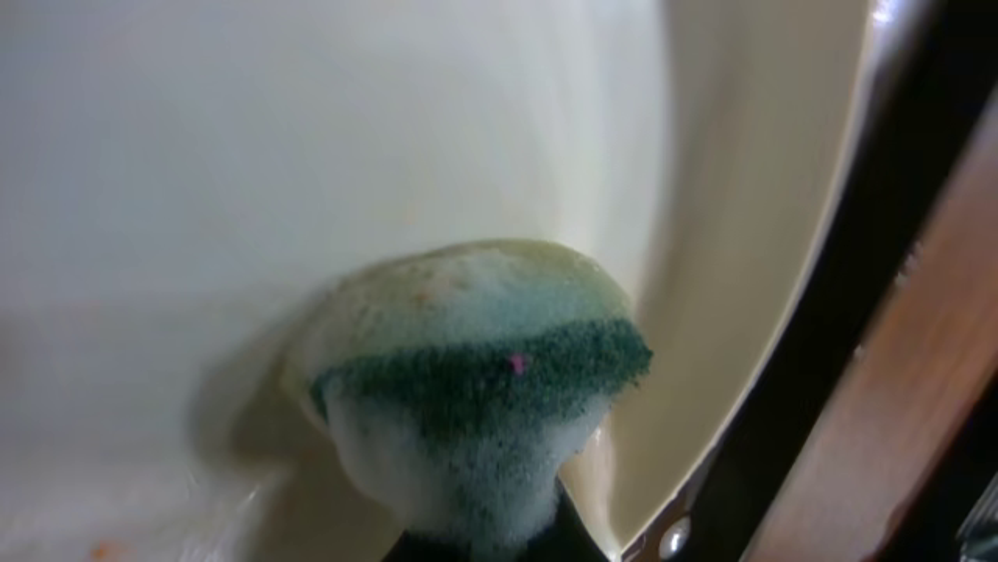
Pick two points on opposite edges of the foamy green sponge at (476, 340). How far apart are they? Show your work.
True size: about 4.7 cm
Edges: (374, 500), (539, 242)
Apparent size = sqrt((539 - 374)^2 + (500 - 242)^2) = 306 px
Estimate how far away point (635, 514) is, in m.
0.11
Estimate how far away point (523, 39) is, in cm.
7.3
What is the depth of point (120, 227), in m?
0.06
